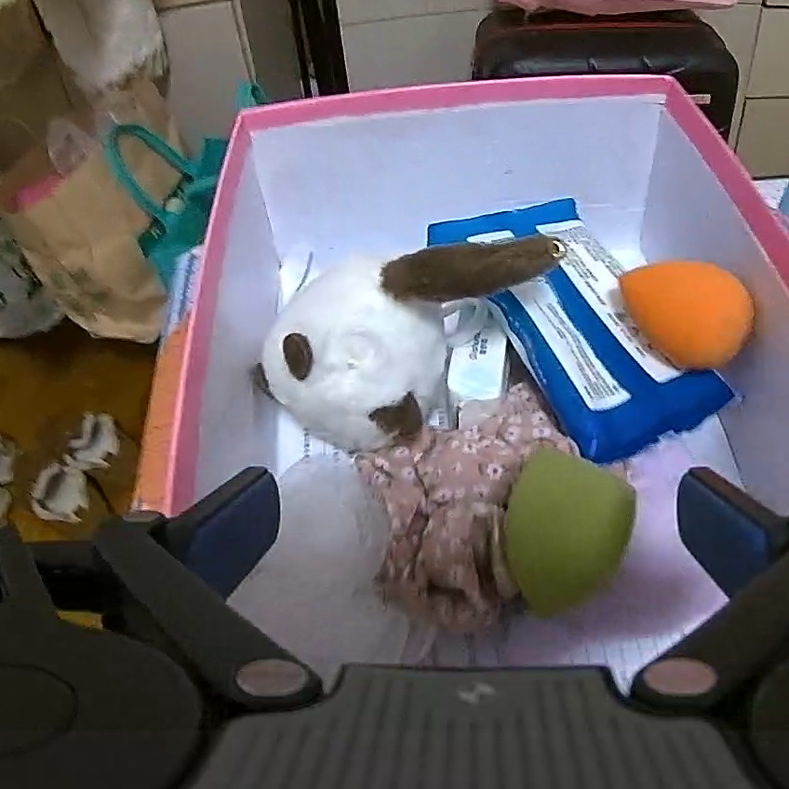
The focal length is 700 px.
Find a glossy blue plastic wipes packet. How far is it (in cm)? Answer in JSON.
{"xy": [613, 337], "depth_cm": 27.1}
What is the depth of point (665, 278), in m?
0.259
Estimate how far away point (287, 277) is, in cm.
34.7
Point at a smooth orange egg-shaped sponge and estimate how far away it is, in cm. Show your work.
Location: (688, 309)
Opposite edges: (688, 260), (688, 368)
Size in pixels = 368 − 260 = 108 px
Real size ≈ 4.2 cm
Distance from the camera = focal length × real size / size in pixels = 700 × 4.2 / 108 = 27.2 cm
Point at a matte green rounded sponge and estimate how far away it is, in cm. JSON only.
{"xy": [567, 532], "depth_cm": 20.0}
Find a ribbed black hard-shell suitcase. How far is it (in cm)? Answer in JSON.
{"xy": [604, 48], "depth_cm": 84.3}
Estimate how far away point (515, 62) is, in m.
0.846
